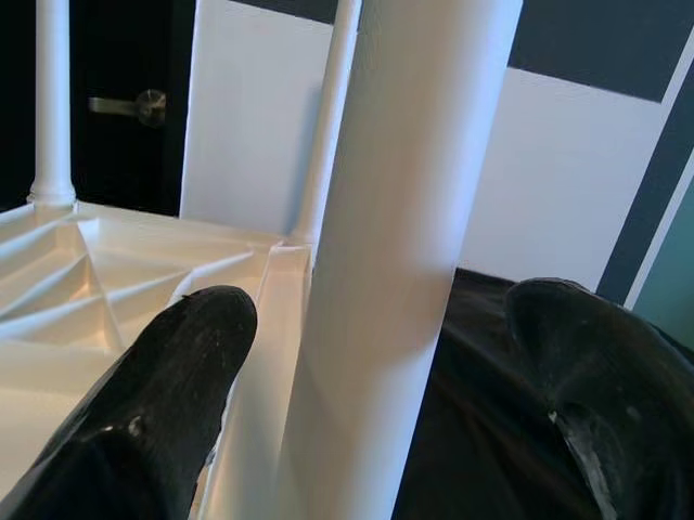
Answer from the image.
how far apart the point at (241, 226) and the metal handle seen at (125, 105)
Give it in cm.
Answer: 29.8 cm
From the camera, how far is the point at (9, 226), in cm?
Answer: 47.7 cm
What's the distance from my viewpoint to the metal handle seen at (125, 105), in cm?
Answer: 76.1 cm
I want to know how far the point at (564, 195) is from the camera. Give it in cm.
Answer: 73.8 cm
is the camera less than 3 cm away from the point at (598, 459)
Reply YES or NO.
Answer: NO
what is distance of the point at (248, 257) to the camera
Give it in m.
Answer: 0.522 m
